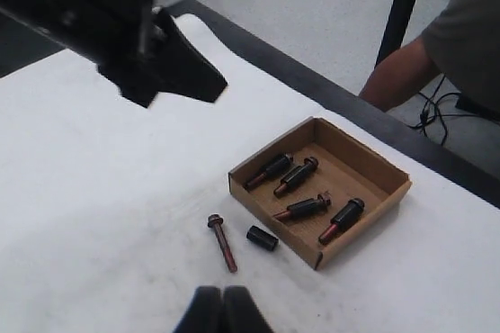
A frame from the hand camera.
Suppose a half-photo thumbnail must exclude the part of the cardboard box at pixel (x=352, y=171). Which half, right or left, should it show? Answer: left
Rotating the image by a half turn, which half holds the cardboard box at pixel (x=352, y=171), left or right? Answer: left
